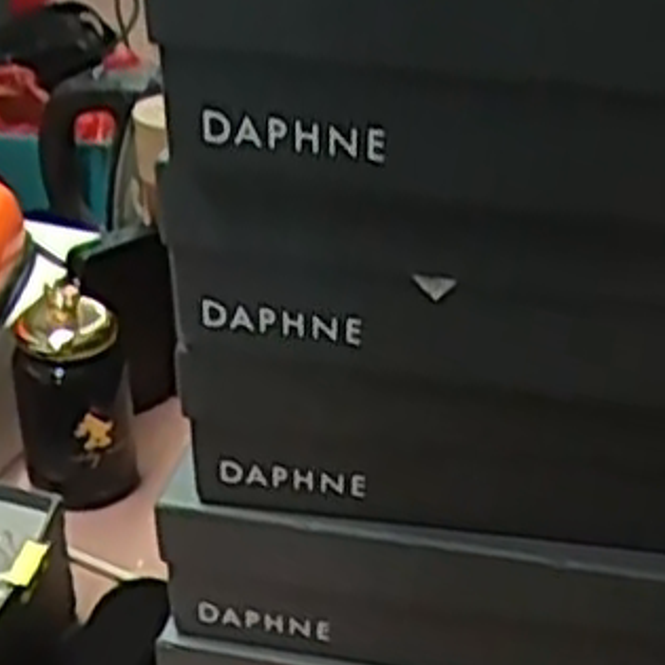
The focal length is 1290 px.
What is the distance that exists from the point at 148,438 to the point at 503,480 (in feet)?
1.312

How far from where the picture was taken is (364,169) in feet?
1.669

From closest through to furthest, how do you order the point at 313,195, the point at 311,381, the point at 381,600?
1. the point at 313,195
2. the point at 311,381
3. the point at 381,600

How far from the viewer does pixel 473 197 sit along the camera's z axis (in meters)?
0.509

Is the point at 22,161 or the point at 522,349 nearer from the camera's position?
the point at 522,349

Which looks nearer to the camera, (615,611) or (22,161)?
(615,611)

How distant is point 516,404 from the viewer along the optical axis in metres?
0.572

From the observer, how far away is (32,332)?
0.882 metres

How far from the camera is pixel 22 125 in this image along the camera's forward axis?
3.751 feet

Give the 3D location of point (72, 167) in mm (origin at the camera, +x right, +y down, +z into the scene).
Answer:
(-213, -135, 1102)

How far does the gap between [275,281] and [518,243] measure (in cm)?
10.7

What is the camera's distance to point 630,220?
1.615 feet

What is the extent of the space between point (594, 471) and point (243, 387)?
0.167 meters

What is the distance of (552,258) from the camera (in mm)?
524

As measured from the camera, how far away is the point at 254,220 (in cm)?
54.1

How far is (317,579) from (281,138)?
0.823 ft

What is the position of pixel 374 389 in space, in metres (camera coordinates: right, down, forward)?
(0.019, 0.026, 0.585)

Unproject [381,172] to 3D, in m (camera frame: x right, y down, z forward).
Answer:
(0.019, -0.062, 0.507)

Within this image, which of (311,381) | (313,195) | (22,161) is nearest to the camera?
(313,195)

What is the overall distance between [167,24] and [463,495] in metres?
0.259

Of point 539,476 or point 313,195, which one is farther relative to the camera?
point 539,476

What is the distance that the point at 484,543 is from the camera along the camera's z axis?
2.043ft

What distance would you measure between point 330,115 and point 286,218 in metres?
0.058
